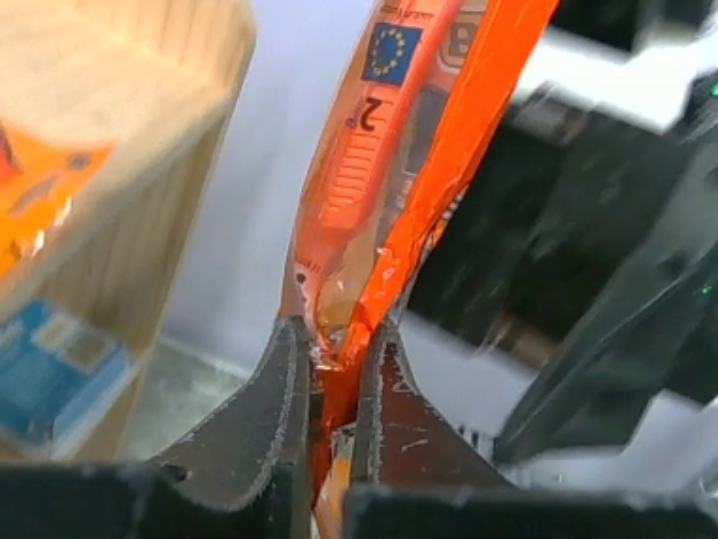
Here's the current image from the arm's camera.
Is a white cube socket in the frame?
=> No.
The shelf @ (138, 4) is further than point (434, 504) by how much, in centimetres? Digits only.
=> 36.5
